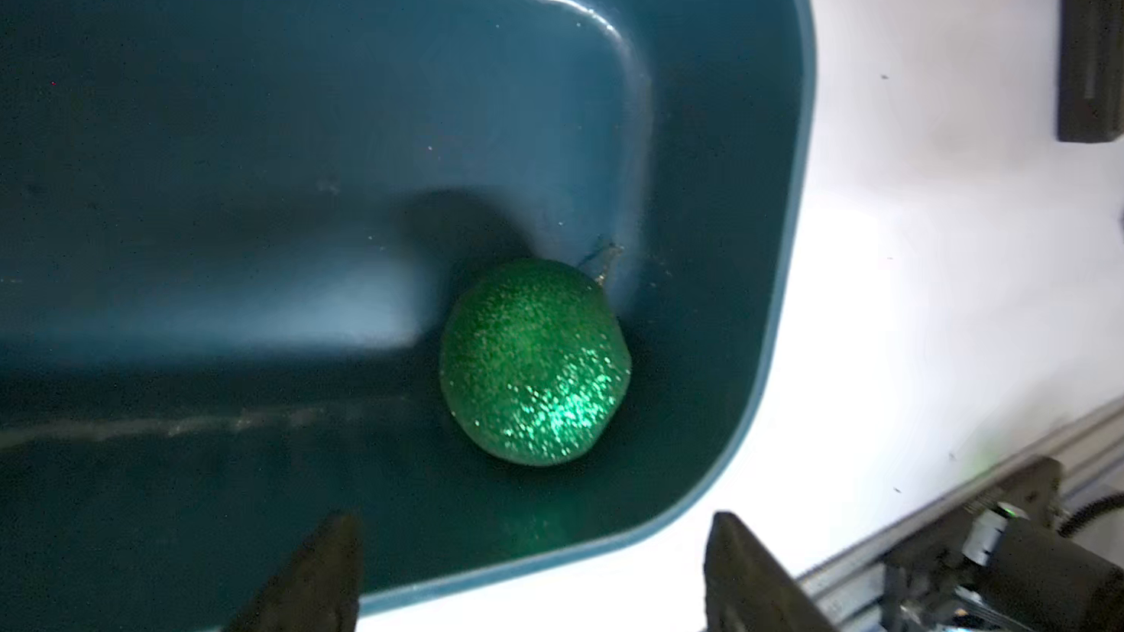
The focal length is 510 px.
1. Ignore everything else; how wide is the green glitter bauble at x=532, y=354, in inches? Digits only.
2.1
